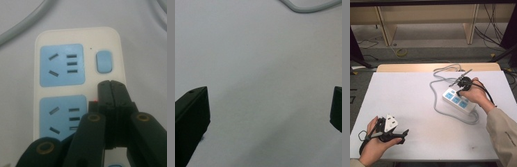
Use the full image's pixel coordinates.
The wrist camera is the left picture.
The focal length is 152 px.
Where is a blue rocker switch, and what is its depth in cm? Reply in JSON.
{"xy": [104, 62], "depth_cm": 11.7}
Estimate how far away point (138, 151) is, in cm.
6.5
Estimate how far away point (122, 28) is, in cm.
15.8
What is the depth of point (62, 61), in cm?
11.7
